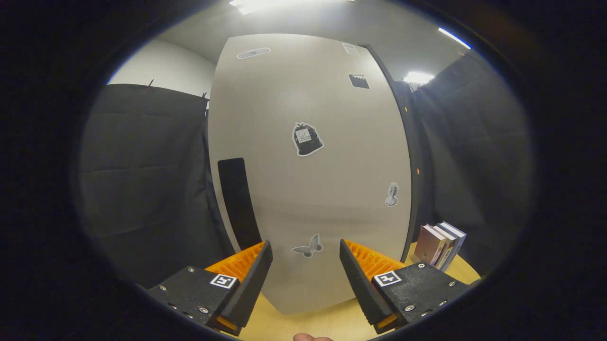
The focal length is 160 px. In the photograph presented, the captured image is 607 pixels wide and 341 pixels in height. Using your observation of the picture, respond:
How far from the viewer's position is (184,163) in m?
0.78

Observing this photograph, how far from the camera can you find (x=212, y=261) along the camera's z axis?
0.74m

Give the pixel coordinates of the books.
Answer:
(438, 245)

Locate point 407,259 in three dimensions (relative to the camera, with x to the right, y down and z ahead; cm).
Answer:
(48.0, 45.5, 52.6)

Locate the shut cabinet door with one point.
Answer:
[308, 166]

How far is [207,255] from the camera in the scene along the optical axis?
730mm

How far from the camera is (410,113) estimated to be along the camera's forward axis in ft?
3.12

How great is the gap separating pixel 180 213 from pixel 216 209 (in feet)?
0.86

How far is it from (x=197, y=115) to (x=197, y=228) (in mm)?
951

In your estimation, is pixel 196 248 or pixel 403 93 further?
pixel 403 93

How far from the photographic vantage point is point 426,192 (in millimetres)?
902

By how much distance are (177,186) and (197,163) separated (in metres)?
0.24

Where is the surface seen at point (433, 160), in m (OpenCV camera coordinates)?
(0.930, -0.139, 0.864)

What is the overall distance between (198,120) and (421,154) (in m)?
1.72

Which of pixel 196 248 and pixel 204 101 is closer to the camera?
pixel 196 248

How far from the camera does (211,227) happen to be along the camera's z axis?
0.83 meters

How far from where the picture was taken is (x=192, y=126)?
34.09 inches

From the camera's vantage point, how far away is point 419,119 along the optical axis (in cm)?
90.7
